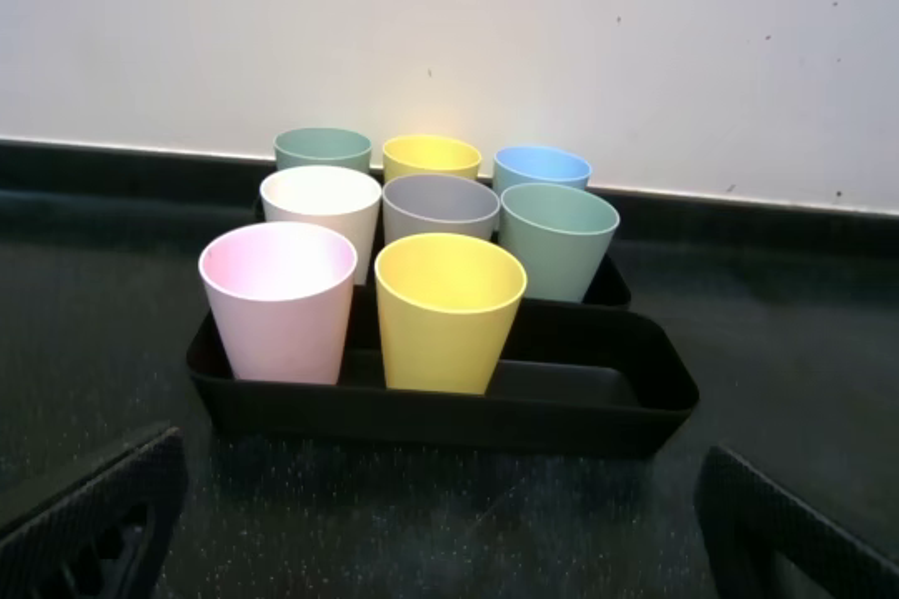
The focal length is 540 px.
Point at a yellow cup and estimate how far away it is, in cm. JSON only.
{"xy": [451, 280], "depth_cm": 29.7}
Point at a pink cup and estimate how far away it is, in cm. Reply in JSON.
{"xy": [278, 267], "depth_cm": 29.4}
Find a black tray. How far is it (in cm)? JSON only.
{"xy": [570, 385], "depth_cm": 32.6}
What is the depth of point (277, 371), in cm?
26.5
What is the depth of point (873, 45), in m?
0.418
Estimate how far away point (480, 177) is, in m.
0.474
